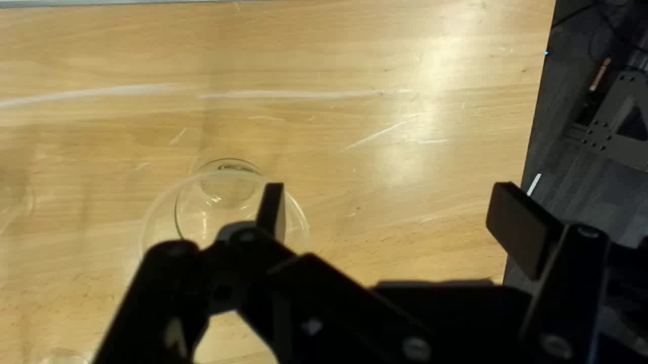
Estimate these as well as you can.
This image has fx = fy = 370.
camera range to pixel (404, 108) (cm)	32.6
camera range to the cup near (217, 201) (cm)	31.8
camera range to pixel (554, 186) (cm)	156.2
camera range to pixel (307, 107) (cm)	30.9
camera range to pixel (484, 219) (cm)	38.7
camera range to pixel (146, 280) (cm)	9.1
